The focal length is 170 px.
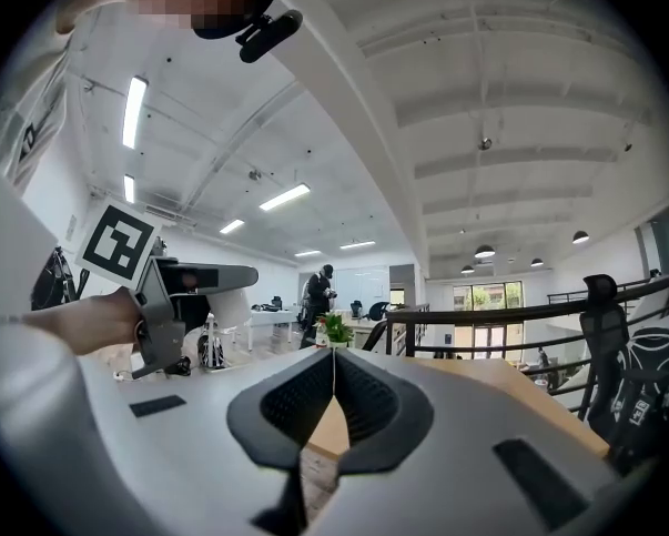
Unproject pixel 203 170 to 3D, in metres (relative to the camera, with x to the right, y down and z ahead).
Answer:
(-2.770, -2.069, 2.715)

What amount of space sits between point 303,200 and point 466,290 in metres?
7.664

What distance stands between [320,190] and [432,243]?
4998mm

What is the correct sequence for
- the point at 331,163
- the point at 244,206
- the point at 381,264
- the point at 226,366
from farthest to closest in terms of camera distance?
the point at 381,264 > the point at 244,206 > the point at 331,163 > the point at 226,366

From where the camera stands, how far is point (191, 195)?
329.0cm

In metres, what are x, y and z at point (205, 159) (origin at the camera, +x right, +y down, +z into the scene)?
(-2.514, -2.128, 2.454)

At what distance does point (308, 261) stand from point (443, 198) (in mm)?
5660

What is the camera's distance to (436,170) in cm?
298.6

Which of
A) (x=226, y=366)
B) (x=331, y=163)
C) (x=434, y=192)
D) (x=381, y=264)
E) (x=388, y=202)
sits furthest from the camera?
(x=381, y=264)

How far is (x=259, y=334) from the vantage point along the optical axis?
14.768 feet

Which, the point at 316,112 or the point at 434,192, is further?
the point at 434,192

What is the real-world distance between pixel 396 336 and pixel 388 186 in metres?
1.372

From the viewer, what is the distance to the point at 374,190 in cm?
392.3

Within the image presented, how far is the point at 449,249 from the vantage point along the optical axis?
6.511 metres

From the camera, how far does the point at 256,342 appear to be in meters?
3.674

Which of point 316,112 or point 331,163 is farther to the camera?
point 331,163

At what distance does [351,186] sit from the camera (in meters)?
3.845

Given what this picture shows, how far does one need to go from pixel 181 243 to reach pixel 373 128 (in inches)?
236.12

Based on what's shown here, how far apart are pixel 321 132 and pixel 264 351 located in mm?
4242

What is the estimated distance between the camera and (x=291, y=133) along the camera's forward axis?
91.49 inches

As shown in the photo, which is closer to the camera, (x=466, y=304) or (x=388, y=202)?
(x=388, y=202)

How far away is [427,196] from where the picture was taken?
393.6cm

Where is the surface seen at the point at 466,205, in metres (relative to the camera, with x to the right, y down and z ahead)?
(3.753, -1.760, 3.900)
